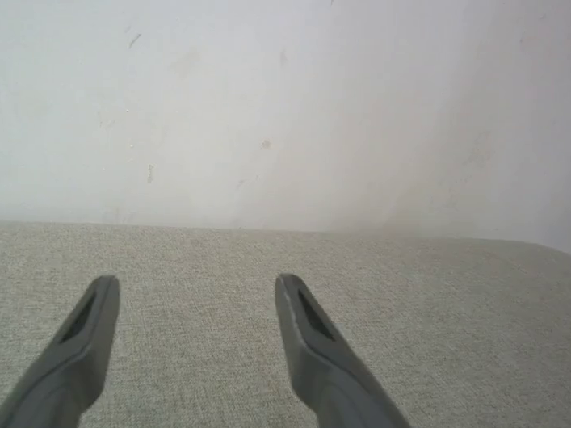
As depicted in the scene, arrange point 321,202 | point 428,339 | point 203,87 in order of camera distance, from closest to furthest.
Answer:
point 428,339 < point 203,87 < point 321,202

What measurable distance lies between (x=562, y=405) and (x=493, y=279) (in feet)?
0.503

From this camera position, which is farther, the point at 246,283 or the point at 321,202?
the point at 321,202

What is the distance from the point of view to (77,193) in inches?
15.53

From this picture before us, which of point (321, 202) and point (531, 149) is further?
point (531, 149)

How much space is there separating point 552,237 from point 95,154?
30.35 inches

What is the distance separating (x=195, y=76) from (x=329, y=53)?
0.141 metres

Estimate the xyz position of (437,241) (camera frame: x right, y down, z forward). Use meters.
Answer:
(0.153, 0.029, 0.439)

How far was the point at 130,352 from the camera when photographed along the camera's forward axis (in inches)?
7.10

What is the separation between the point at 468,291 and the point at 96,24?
15.09 inches

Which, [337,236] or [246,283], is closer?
[246,283]

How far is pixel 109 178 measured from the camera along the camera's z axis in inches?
15.78

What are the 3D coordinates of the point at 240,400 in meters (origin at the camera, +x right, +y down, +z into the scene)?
(-0.020, 0.084, 0.176)

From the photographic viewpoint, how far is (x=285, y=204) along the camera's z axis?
51.1 centimetres

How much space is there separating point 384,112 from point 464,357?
313mm

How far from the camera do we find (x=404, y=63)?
469 mm

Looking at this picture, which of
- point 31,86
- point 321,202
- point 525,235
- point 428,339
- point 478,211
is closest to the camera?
point 428,339

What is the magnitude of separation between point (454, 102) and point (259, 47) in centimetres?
26.3

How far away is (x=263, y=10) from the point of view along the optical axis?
1.240 feet

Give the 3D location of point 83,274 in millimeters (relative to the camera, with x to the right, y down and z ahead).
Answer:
(-122, 37, 226)

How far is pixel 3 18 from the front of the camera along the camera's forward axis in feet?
0.965

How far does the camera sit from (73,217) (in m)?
0.405

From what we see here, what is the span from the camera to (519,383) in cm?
25.2
